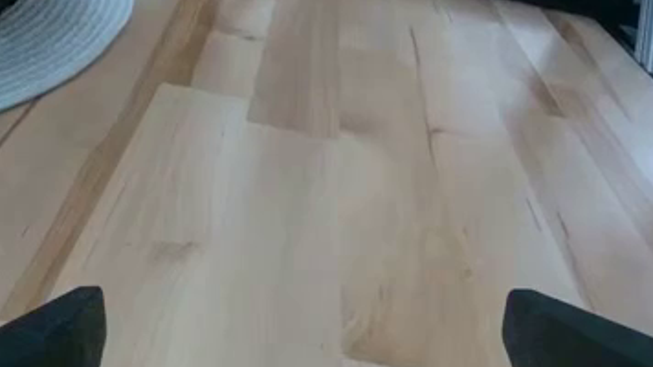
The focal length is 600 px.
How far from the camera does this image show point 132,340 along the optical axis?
0.169 meters

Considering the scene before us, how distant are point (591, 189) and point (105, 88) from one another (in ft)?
0.828

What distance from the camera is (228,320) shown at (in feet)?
0.610

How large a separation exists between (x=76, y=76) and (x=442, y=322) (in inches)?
8.06

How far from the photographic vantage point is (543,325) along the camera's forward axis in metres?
0.098

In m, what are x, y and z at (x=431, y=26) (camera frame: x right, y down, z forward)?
(0.079, -0.120, 0.475)

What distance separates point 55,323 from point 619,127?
0.396m

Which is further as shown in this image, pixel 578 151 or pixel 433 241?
pixel 578 151

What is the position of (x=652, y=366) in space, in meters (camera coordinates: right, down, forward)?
(0.040, 0.023, 0.078)

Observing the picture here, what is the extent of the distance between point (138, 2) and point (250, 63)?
9.3 centimetres

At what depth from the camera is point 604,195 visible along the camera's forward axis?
325mm

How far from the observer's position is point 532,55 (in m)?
0.474

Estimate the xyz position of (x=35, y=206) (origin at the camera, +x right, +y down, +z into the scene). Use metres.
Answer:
(-0.104, 0.008, 0.202)

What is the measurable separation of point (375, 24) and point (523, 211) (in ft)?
0.698

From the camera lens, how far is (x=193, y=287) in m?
0.193

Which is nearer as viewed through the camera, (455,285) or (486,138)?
(455,285)

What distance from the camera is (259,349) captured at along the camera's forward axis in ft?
0.591

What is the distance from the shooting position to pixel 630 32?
556 millimetres

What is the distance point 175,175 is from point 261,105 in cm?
8.2

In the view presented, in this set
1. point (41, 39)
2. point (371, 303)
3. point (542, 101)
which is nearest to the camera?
point (371, 303)

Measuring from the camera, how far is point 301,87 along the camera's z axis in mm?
336

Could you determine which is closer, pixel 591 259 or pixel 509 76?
pixel 591 259

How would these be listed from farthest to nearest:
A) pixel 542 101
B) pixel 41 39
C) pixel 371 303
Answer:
pixel 542 101, pixel 41 39, pixel 371 303
